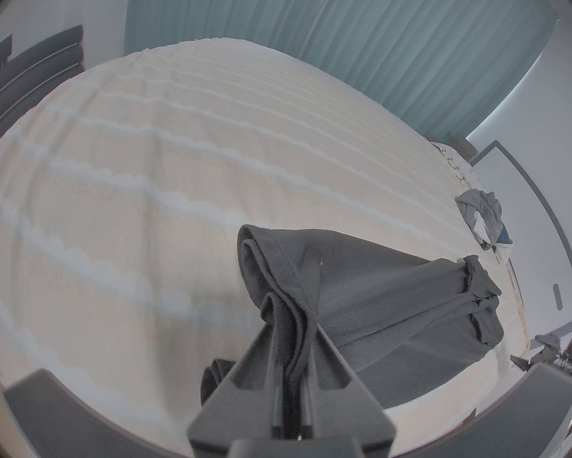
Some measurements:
1. Is the spot at pixel (296, 183) more in the foreground than the spot at pixel (229, 279)?
No
2. Need the closer of the spot at pixel (341, 93) and the spot at pixel (365, 77) to the camera.
spot at pixel (341, 93)
3. Tell me how much more distant the spot at pixel (304, 72) is than the spot at pixel (202, 312). Answer in millimeters. Digits only.
513
4. How far from the camera would you say the spot at pixel (402, 108) is, in millimeters? Digits only.
1154
